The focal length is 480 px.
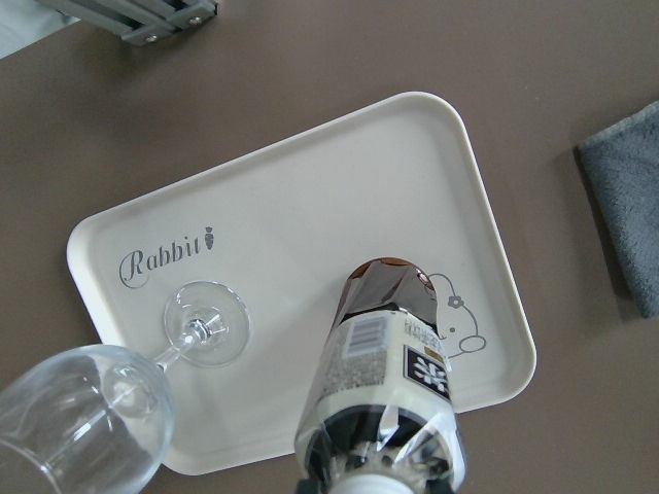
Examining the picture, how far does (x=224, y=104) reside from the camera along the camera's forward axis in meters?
0.33

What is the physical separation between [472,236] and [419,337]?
0.15 metres

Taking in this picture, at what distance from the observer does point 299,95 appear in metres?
0.32

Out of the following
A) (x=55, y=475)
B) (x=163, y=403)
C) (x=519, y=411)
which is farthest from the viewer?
(x=519, y=411)

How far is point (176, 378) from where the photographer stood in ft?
1.26

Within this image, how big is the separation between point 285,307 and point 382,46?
19.3cm

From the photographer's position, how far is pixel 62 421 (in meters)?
0.19

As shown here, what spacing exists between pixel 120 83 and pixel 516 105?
0.896 ft

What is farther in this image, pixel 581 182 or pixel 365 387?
pixel 581 182

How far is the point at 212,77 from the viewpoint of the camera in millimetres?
331

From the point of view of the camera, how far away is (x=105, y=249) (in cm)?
37.0

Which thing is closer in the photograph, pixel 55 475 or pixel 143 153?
pixel 55 475

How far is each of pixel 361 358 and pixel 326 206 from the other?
6.99 inches

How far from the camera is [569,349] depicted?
328 millimetres

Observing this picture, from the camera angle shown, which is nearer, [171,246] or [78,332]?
[171,246]

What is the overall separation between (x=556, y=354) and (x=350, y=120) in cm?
21.4

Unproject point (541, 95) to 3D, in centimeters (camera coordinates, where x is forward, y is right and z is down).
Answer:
(29.9, 13.2, -9.5)

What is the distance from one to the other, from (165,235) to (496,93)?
0.832ft

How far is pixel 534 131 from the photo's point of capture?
0.30 meters

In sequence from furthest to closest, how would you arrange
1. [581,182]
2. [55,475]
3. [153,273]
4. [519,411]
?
[153,273] > [519,411] > [581,182] > [55,475]

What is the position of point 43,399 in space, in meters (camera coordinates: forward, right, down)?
(0.196, -0.119, 0.064)

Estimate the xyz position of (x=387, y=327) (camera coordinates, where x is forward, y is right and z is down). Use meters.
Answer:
(0.192, 0.023, 0.033)

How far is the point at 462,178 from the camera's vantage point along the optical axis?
315 mm
